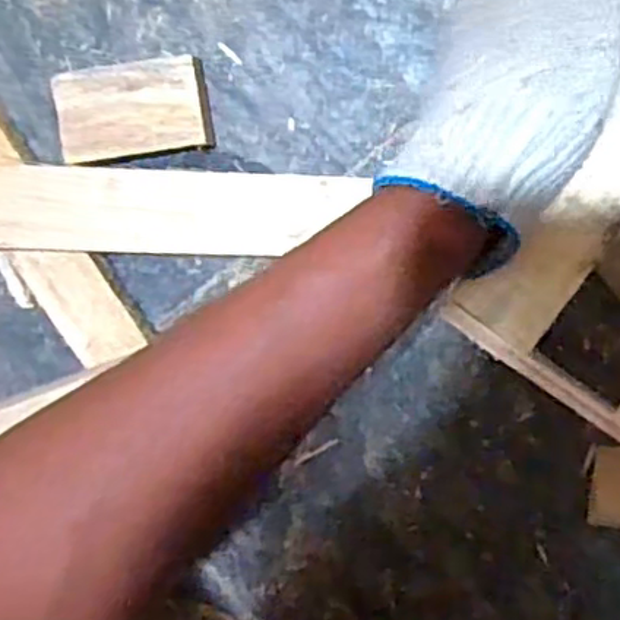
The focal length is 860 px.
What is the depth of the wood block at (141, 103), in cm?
41.3
